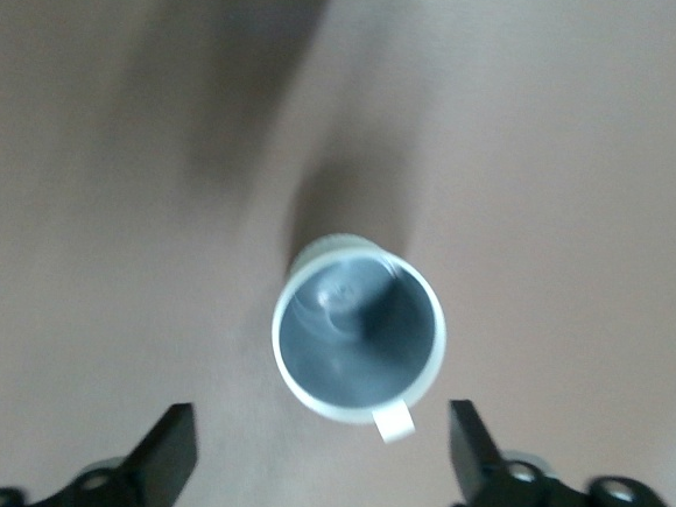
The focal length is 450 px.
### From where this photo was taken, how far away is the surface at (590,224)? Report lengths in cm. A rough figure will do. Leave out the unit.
30

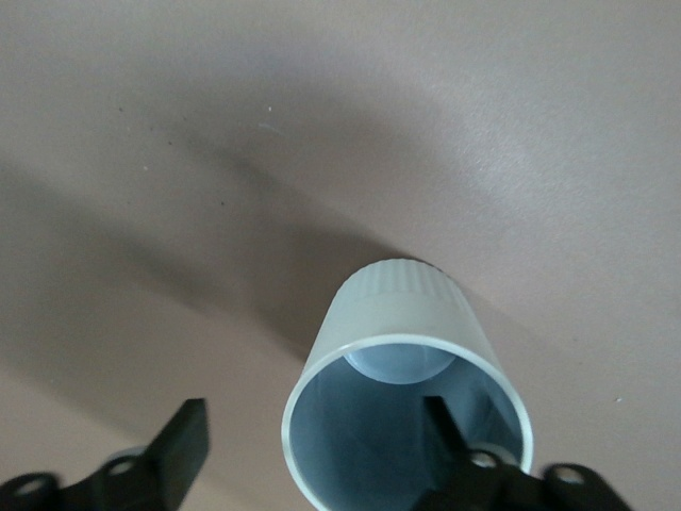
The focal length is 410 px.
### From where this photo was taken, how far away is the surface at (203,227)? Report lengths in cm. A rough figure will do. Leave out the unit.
22

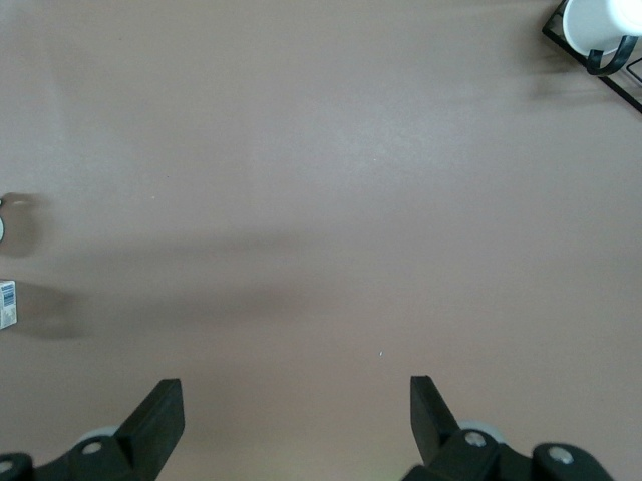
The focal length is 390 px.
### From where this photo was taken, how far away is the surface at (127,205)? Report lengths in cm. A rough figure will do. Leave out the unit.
60

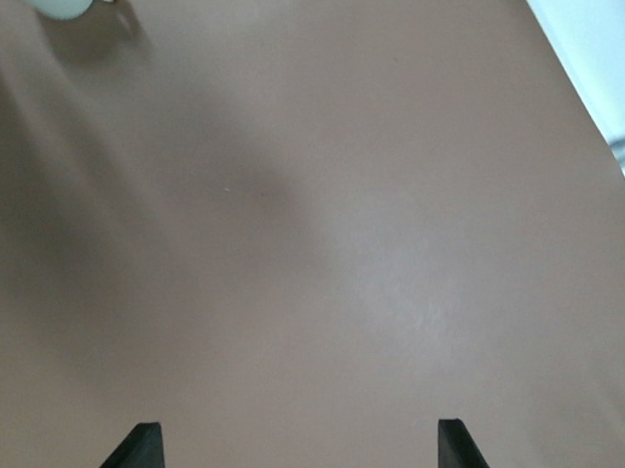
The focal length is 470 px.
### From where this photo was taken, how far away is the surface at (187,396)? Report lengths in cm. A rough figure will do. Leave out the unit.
53

